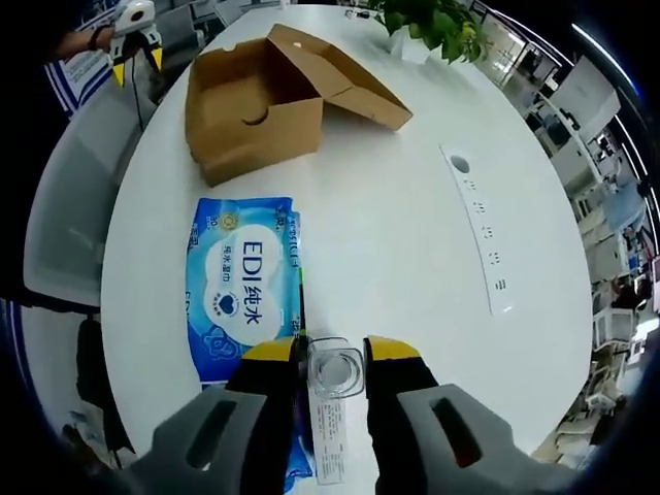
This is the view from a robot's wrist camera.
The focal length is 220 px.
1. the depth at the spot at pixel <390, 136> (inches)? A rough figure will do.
12 in
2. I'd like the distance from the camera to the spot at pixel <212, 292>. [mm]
171 mm
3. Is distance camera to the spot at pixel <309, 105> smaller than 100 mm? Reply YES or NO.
NO
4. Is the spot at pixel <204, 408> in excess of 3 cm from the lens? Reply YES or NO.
YES
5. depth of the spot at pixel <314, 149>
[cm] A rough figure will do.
27 cm
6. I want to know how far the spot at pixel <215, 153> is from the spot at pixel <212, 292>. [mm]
147 mm
